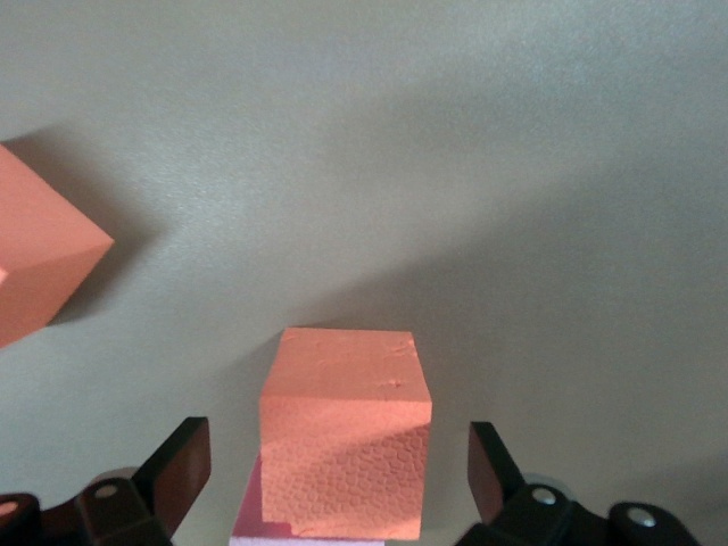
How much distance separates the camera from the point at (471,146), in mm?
188
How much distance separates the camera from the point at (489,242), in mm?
199
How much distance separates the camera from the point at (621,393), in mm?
219
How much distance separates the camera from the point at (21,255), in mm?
150
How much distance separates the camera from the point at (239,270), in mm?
202
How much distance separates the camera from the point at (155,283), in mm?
203
